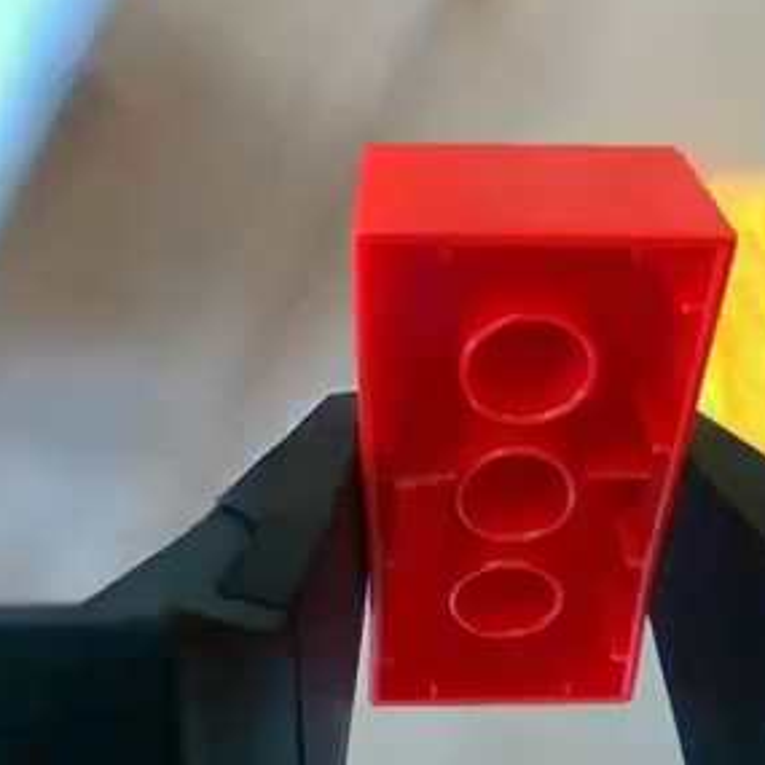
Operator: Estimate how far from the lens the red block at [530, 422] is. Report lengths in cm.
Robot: 8.1 centimeters
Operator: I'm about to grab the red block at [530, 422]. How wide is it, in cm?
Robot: 3.2 centimeters
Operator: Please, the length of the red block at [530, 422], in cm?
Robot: 6.5 centimeters
